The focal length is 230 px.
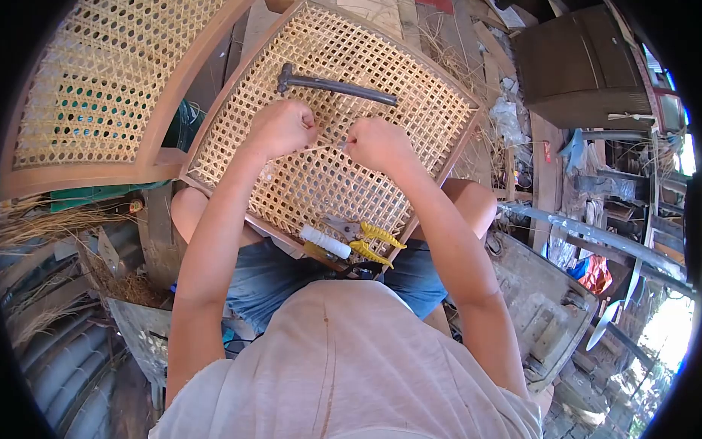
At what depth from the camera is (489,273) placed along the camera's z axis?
265 millimetres

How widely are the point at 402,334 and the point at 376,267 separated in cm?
21.4

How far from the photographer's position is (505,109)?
3.331 feet

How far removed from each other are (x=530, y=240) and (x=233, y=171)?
4.982 ft

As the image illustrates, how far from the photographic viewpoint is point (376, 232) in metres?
0.438

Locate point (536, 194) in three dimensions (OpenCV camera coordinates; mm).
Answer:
(1120, -167, 1065)

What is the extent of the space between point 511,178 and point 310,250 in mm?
1210

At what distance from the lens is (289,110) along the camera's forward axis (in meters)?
0.297

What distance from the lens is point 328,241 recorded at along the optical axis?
430 millimetres

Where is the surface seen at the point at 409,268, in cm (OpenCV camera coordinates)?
(12.6, 10.4, 48.1)

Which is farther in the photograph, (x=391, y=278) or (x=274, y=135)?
(x=391, y=278)

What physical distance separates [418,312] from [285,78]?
55.1 cm

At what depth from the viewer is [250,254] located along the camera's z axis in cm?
42.8

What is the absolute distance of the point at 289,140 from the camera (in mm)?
310

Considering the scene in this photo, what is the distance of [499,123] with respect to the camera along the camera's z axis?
106.5 cm

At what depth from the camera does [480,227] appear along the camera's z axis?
43.2 centimetres

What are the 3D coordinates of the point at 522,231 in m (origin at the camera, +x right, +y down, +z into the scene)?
(1.124, 0.061, 1.212)

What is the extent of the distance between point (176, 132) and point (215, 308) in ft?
1.701

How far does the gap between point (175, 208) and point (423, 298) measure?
559 millimetres
